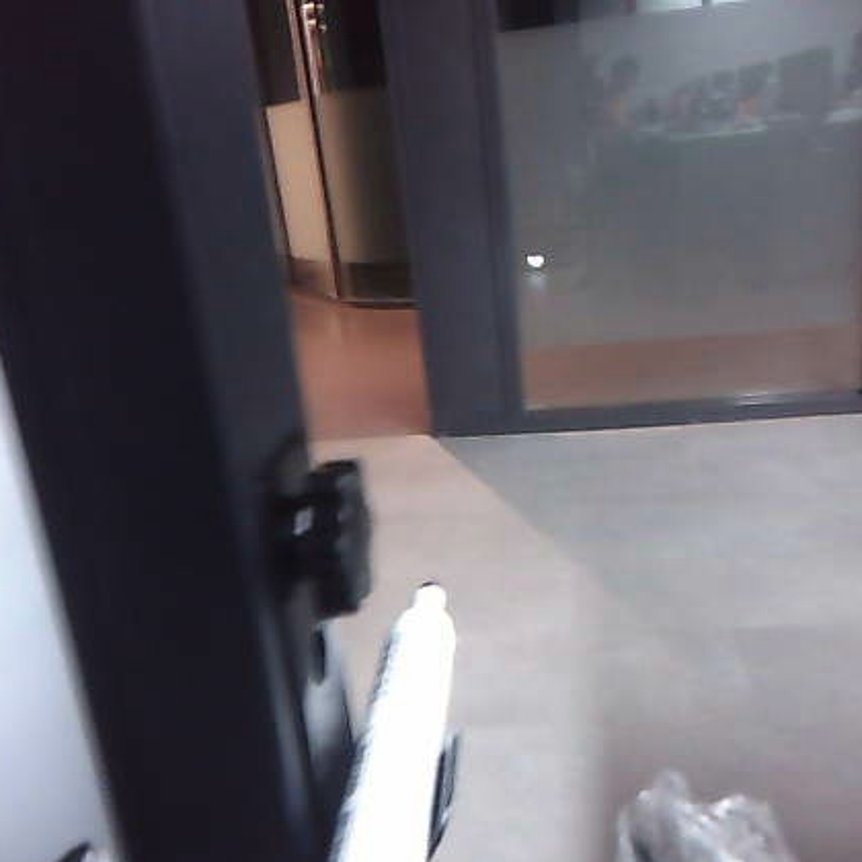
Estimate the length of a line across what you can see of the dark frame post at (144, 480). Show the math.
True size ~ 3.7 cm
Endpoints: (38, 507), (307, 440)
Apparent size = sqrt((307 - 38)**2 + (507 - 440)**2) = 277 px
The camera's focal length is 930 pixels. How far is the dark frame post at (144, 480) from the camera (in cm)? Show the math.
Distance from the camera = focal length * true size / apparent size = 930 * 3.7 / 277 = 12.4 cm
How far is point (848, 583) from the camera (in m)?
1.968
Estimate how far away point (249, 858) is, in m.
0.143
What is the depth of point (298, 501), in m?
0.131
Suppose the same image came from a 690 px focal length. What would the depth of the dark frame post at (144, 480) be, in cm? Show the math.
Distance from the camera = focal length * true size / apparent size = 690 * 3.7 / 277 = 9.2 cm
